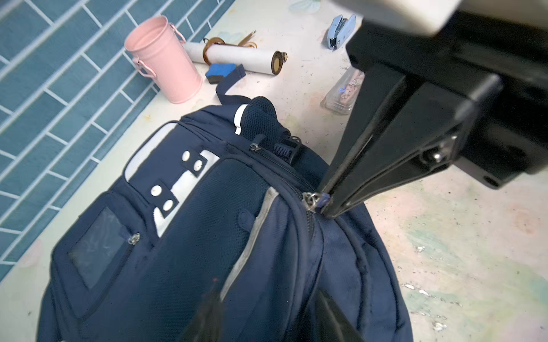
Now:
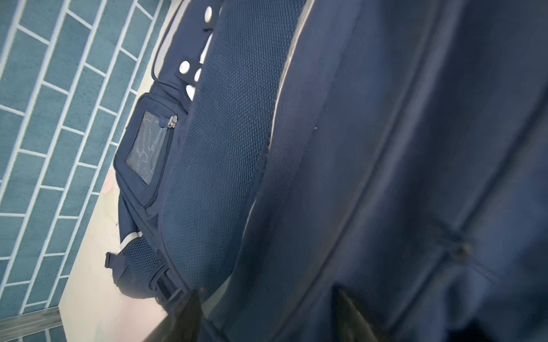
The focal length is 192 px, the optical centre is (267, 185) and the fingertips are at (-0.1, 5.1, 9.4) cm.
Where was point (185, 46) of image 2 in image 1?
[162, 170]
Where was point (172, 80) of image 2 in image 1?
[142, 193]
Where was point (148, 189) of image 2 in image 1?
[88, 296]
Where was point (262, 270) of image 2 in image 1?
out of view
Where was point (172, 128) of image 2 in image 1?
[132, 245]
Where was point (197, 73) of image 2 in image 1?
[168, 203]
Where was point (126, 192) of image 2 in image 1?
[59, 293]
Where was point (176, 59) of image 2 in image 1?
[150, 177]
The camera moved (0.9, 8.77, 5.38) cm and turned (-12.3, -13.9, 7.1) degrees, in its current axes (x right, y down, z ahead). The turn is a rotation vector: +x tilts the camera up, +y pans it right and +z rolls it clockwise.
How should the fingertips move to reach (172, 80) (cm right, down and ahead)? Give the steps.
Same point in image 1: (142, 193)
Lens distortion: small, but non-square pixels can throw off triangulation
Depth ~ 23.7 cm
Right of the camera ~ -11.7 cm
Down from the camera ~ -12.1 cm
From the fingertips = (right, down, depth) - fingertips = (-11.7, -12.1, 23.7) - (-0.1, 5.1, 9.4) = (-11.6, -17.2, 14.3) cm
If I closed now, would that point be between the fingertips? no
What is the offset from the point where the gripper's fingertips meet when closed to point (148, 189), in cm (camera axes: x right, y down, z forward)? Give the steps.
Same point in image 1: (88, 296)
Lens distortion: small, but non-square pixels can throw off triangulation
Depth ~ 22.9 cm
Right of the camera = (x - centre x) * depth / focal length = (148 - 267) * 22.9 / 192 = -14.2 cm
Down from the camera = (y - centre y) * depth / focal length = (189 - 185) * 22.9 / 192 = 0.5 cm
From the fingertips = (right, down, depth) - fingertips = (-14.2, 0.5, 22.9) - (-0.1, 5.1, 9.4) = (-14.1, -4.6, 13.5) cm
If I closed now, would that point be between the fingertips? no
